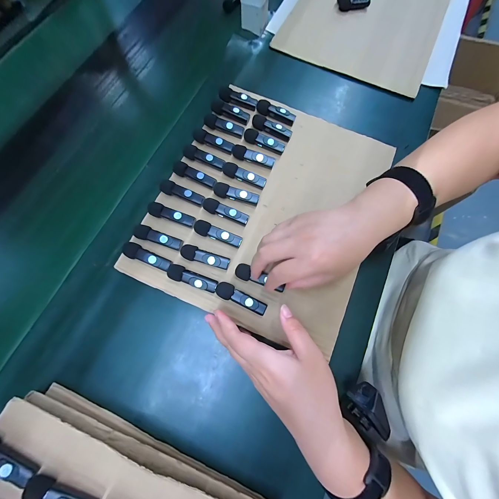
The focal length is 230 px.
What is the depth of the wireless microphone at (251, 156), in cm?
34.0
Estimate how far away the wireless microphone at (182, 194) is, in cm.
32.1
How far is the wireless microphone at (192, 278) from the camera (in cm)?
29.2
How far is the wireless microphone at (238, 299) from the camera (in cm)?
28.7
